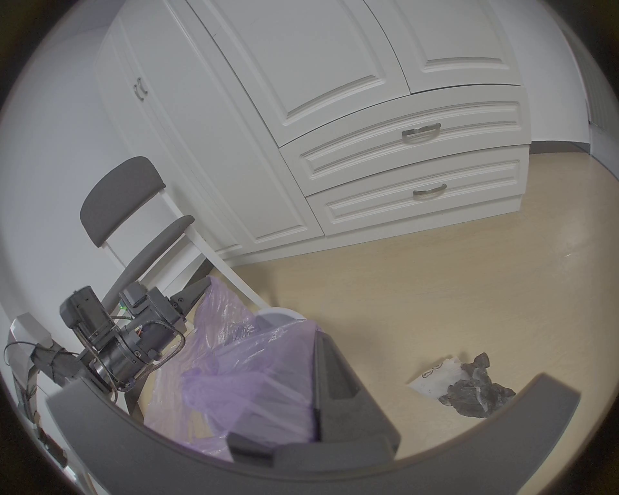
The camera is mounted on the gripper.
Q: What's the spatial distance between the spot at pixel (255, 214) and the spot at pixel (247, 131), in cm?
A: 32.5 cm
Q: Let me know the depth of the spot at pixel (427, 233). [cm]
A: 52.7 cm
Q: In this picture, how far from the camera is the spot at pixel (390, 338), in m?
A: 0.352 m
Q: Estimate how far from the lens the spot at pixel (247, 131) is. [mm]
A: 440 mm
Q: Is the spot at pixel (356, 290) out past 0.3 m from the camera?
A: Yes
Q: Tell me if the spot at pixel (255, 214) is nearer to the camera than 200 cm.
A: Yes
